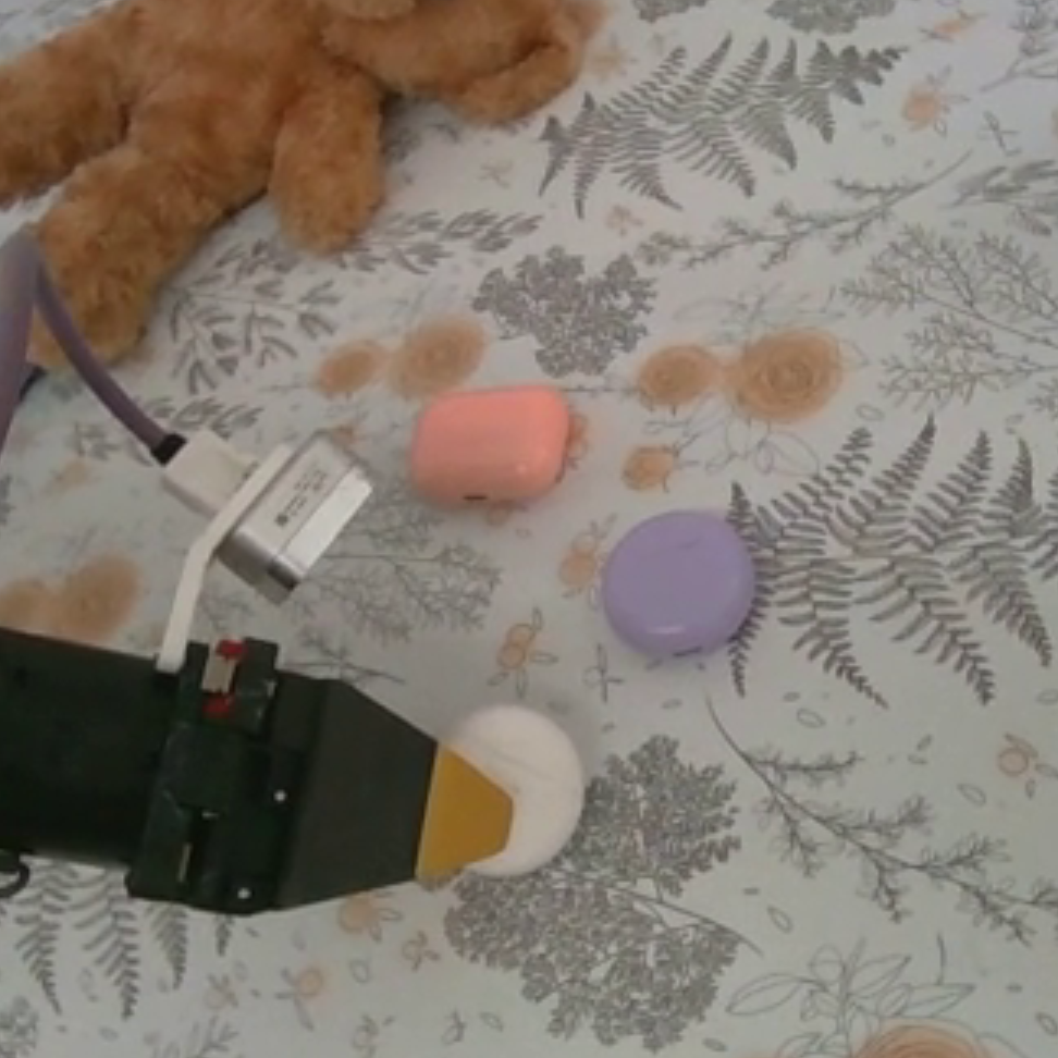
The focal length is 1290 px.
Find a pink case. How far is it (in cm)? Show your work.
Location: (491, 439)
Edge pixels: (413, 445), (569, 445)
Apparent span = 569 - 413 = 156 px
True span ≈ 5.9 cm
Distance = focal length × true span / apparent span = 1290 × 5.9 / 156 = 48.8 cm
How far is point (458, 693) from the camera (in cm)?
43.3
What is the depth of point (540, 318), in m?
0.512
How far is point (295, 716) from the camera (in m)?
0.331
